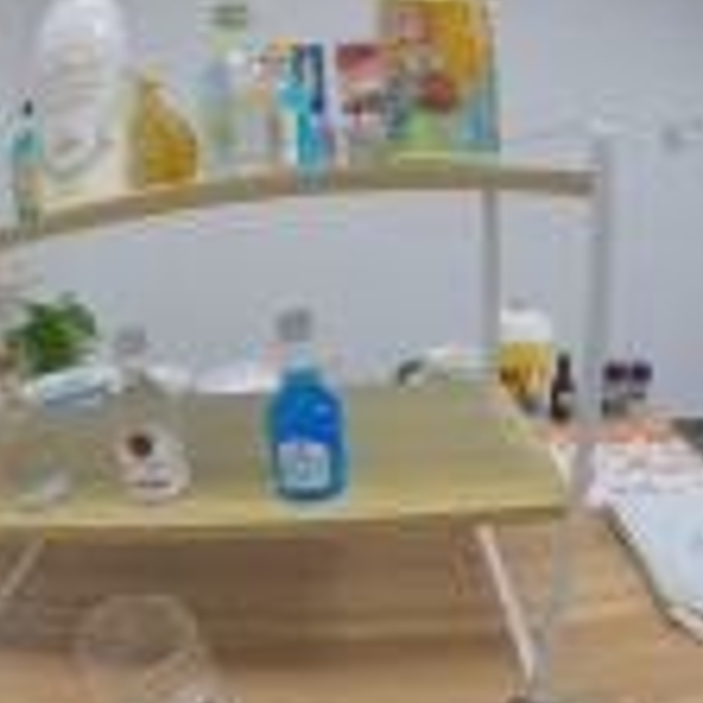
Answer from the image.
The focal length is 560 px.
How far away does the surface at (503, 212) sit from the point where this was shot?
Approximately 202.1 cm.
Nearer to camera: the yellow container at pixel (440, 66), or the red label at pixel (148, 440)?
The yellow container.
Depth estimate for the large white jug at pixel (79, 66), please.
Approximately 22.0 cm.
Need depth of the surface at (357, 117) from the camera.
Approximately 189.4 cm.
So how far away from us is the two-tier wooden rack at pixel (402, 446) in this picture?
Approximately 35.1 cm.
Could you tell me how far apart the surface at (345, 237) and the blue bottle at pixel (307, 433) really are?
Approximately 183.5 cm.
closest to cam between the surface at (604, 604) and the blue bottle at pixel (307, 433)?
The blue bottle at pixel (307, 433).
